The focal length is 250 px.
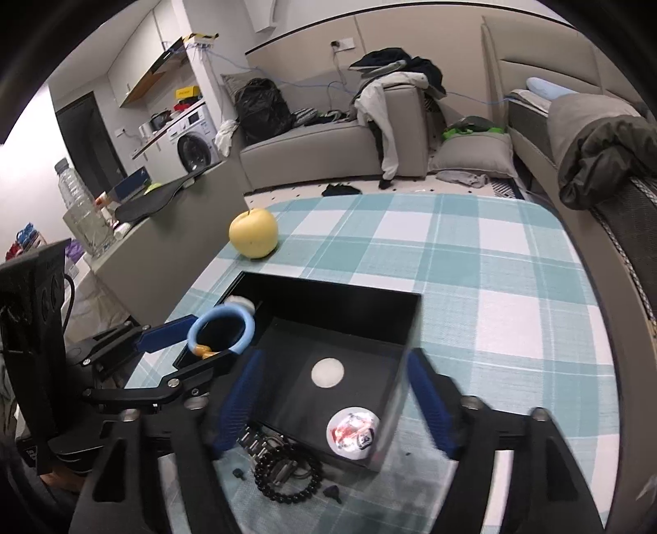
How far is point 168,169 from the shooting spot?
80.42 inches

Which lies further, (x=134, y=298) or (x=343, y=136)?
(x=343, y=136)

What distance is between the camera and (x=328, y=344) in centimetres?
24.1

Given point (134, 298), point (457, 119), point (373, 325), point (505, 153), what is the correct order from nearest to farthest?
point (373, 325) < point (134, 298) < point (505, 153) < point (457, 119)

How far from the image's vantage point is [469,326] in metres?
0.216

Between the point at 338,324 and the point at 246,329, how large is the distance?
9.6cm

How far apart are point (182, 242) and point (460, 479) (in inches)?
19.75

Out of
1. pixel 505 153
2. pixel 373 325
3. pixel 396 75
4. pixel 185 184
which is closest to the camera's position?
pixel 373 325

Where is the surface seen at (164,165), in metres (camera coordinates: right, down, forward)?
(-1.834, -1.271, 2.015)

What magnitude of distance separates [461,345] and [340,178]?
54.80 inches

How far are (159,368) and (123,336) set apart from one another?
16.2cm

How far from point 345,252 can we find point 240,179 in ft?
5.110

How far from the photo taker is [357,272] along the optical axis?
30.7 cm

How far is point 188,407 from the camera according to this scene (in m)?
0.069

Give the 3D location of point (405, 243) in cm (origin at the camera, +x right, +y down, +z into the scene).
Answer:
(9.2, -5.4, 32.4)

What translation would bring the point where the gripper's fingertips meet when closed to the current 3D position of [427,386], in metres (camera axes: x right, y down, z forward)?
(0.033, 0.002, -0.043)

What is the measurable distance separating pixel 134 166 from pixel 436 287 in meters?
3.614

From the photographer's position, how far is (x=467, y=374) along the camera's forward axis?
7.25 inches

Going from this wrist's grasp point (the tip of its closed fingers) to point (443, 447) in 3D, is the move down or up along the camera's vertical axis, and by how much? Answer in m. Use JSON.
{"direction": "down", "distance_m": 0.017}

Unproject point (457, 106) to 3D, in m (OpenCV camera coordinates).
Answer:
(0.835, -1.226, 1.275)

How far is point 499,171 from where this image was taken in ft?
3.173

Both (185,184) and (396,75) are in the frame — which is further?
(396,75)

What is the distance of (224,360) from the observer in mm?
140

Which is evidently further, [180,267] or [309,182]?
[309,182]

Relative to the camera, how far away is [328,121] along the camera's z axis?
1.284 m

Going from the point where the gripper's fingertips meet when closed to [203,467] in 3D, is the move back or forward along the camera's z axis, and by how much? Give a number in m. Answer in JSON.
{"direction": "back", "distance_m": 0.083}

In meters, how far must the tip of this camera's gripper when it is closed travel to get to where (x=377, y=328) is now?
0.092
